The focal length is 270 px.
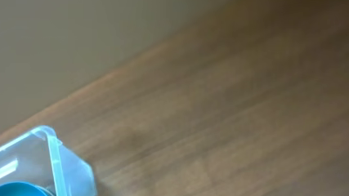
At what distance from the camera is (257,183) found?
400mm

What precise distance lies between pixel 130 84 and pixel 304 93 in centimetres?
33.4

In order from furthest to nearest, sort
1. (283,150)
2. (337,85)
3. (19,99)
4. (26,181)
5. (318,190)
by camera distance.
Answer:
(19,99) → (26,181) → (337,85) → (283,150) → (318,190)

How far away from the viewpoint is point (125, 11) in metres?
0.51

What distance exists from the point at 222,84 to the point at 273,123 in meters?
0.12

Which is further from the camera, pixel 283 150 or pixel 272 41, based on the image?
pixel 272 41

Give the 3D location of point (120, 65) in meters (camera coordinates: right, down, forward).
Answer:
(-0.122, -0.074, 0.601)

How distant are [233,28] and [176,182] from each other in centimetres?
33.4

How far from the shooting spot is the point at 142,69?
576 mm

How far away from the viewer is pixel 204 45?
0.56 metres

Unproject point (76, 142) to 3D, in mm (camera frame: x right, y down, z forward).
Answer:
(-200, 91, 531)

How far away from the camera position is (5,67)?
19.39 inches

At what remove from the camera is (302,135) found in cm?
41.7

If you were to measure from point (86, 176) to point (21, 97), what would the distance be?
241mm

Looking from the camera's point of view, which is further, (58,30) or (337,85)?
(58,30)

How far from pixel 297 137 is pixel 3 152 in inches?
18.27

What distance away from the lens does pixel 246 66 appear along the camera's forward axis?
0.51m

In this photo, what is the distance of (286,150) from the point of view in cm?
41.3

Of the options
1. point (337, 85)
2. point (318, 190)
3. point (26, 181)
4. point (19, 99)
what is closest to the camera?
point (318, 190)

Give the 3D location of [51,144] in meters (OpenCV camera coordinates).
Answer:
(-0.178, 0.067, 0.378)

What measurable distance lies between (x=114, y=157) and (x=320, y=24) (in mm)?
461

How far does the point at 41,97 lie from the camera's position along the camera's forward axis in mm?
580

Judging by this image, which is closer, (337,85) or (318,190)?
(318,190)
